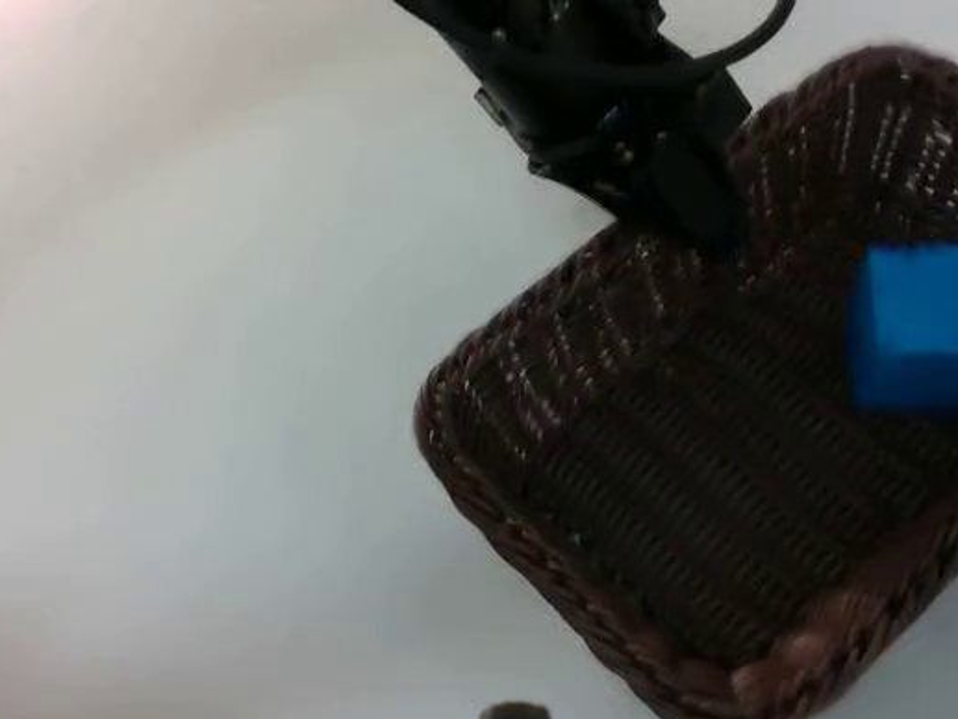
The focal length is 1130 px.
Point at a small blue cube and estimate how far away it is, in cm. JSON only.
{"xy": [927, 319], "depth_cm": 45.3}
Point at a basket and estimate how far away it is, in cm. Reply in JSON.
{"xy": [647, 434], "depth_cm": 50.4}
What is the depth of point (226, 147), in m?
0.608
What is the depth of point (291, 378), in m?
0.542
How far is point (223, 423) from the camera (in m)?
0.535
